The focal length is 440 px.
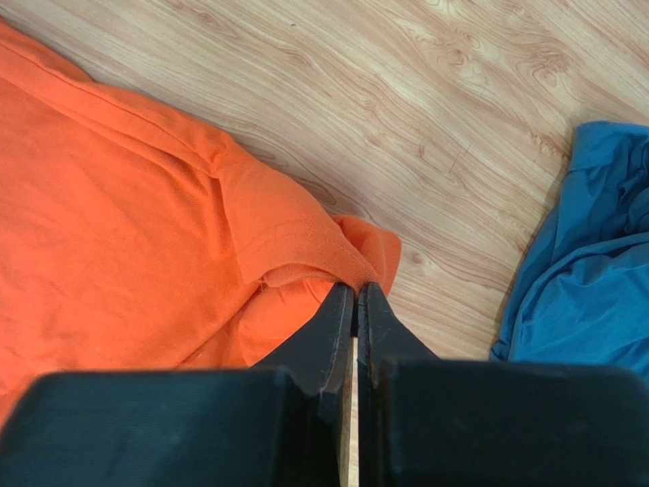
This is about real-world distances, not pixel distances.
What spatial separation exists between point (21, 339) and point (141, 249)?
0.097 meters

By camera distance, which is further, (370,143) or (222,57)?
(370,143)

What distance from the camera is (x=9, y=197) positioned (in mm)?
287

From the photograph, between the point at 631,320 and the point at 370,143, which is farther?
the point at 631,320

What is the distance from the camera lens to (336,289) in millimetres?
135

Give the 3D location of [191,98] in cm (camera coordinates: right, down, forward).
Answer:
(-8.8, -9.7, 29.7)

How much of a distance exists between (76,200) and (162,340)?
0.109 meters

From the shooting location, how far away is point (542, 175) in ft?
1.162

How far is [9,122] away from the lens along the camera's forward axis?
0.279m

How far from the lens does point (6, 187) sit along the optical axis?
28.6cm

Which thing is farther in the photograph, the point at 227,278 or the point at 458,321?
the point at 458,321

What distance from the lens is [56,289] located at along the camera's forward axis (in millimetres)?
299

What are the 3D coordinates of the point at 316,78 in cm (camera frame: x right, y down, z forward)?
(-0.5, -11.7, 30.8)

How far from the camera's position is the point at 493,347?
1.219 feet

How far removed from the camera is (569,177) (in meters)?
0.343

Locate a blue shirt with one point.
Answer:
(648,274)

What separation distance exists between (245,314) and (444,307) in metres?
0.164

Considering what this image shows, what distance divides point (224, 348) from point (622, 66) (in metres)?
0.398
